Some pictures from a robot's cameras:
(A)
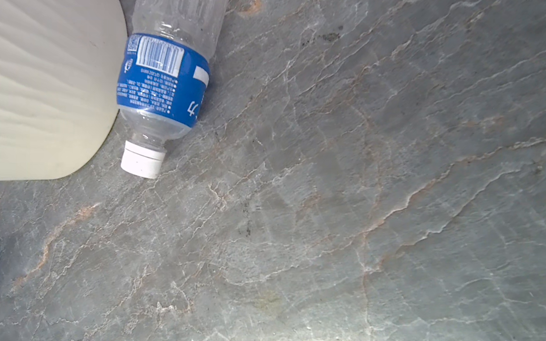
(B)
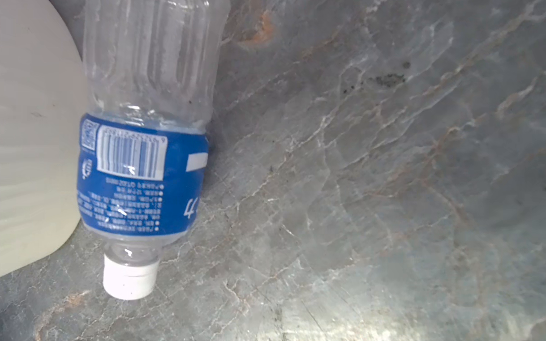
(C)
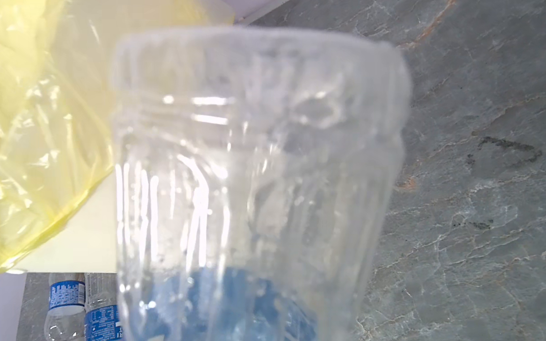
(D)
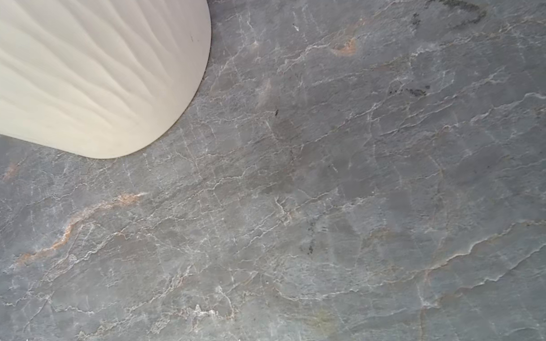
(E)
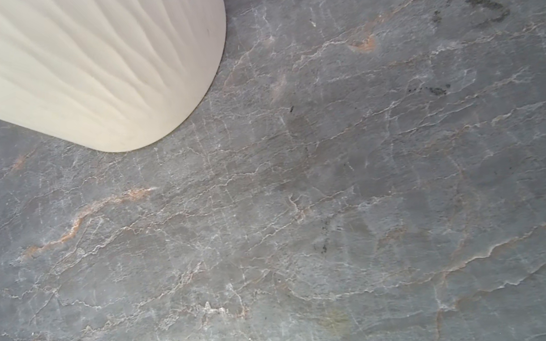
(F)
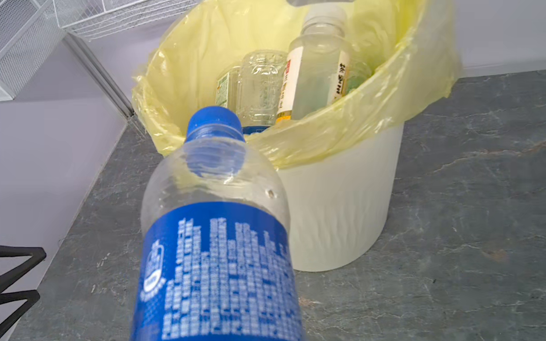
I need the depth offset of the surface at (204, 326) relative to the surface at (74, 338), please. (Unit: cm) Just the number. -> -41.3
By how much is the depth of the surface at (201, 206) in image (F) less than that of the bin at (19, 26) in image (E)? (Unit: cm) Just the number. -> 3.5
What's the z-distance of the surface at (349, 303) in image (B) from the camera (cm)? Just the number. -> 16.1
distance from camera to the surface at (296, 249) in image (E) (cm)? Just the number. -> 24.9
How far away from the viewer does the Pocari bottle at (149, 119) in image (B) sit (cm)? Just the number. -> 12.1
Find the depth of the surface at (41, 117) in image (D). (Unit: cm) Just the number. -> 17.9
